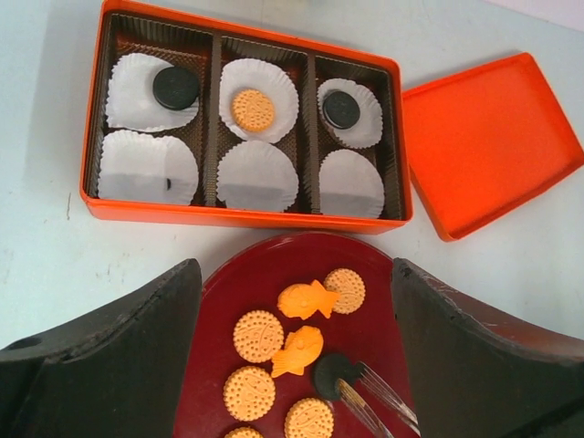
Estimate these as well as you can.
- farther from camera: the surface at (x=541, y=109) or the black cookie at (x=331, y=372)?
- The surface at (x=541, y=109).
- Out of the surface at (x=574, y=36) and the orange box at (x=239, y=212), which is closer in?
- The orange box at (x=239, y=212).
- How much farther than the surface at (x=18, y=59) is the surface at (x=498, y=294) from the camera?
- 123 mm.
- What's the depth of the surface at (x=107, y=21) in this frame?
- 365 mm.
